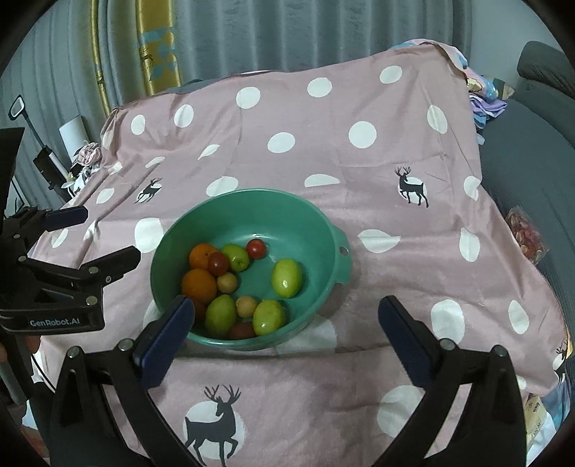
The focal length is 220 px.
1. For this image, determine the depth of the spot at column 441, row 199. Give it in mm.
382 mm
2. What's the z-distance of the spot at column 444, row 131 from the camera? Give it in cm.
36.3 cm
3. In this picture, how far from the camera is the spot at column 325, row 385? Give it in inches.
7.1 in
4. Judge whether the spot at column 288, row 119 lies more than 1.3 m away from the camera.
Nope
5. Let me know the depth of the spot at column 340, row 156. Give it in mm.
477 mm
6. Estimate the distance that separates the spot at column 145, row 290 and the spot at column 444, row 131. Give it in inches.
25.2 in
